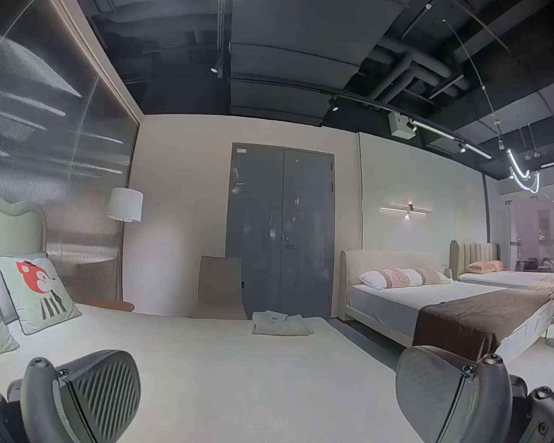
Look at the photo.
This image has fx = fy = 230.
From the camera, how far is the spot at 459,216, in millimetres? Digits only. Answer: 3598
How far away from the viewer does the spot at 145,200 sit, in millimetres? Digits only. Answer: 2692
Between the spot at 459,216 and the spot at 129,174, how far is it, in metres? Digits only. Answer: 5.605
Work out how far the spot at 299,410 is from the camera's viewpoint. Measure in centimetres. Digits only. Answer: 46.7
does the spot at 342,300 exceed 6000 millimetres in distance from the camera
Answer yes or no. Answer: no
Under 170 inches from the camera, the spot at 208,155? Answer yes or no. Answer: yes
